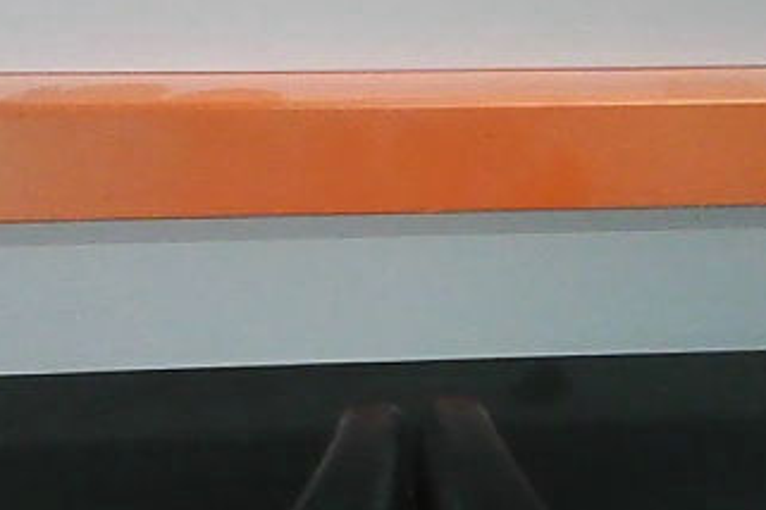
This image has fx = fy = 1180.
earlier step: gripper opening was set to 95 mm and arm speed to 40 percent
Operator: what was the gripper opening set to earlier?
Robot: 95 mm
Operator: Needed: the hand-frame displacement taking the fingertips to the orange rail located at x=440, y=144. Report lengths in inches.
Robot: right: 0.3 inches, then up: 0.1 inches, then forward: 3.9 inches
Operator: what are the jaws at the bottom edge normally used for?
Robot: they're normally used for gripping and holding things.
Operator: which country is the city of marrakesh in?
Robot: marrakesh is in morocco.
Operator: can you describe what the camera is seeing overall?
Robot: it's a close view of a long orange bar running right across the picture, with plain pale grey areas above and below it. the bottom of the view is very dark, and the tips of two dark gripper fingers poke up into it near the middle.
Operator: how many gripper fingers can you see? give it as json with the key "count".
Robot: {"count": 2}
